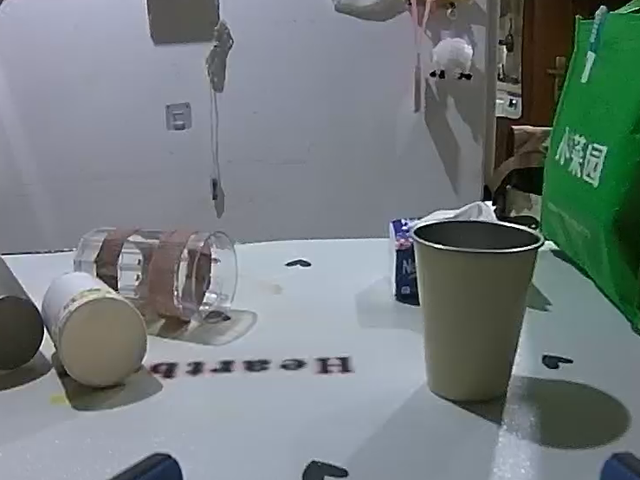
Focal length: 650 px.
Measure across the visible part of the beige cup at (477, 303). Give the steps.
Physical size ≈ 12.2 cm
Opposite edges: (477, 221), (477, 400)
Apparent size = 400 - 221 = 179 px
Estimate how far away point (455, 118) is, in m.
1.38
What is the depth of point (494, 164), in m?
1.47
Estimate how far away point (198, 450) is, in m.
0.35
